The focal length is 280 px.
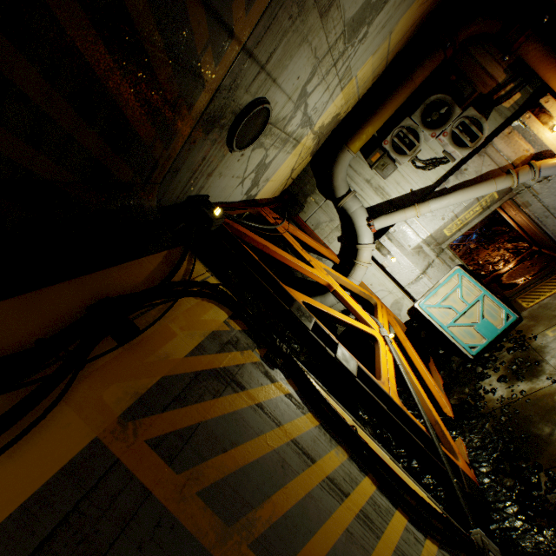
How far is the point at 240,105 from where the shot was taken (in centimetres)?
346

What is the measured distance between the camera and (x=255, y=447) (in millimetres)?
2402

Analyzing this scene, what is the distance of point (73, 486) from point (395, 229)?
27.3ft

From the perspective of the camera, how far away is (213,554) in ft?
5.64

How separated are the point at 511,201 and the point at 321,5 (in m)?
7.39

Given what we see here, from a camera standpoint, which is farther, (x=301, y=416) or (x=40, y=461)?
(x=301, y=416)

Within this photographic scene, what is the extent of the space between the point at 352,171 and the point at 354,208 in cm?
122

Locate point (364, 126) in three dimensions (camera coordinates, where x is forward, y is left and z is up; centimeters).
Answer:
(718, -223, 392)

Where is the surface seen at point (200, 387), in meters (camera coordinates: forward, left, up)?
(2.43, 0.68, -0.95)

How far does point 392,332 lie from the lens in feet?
30.3

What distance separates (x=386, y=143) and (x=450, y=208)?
2442mm

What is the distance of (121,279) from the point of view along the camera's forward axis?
8.59ft

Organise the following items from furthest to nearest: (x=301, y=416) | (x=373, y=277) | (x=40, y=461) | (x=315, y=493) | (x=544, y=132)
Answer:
1. (x=373, y=277)
2. (x=544, y=132)
3. (x=301, y=416)
4. (x=315, y=493)
5. (x=40, y=461)

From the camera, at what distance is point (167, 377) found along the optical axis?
2281 mm

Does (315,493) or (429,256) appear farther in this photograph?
(429,256)

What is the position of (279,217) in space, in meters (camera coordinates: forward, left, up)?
(7.48, -0.04, 1.62)

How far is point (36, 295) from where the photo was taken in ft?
6.63

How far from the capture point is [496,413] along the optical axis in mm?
5895

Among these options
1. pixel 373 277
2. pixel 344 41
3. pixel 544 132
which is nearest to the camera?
pixel 344 41

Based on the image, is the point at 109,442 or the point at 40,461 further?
the point at 109,442

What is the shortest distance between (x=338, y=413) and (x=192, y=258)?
263 centimetres

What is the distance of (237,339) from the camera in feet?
10.4

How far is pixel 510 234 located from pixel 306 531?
12894 millimetres
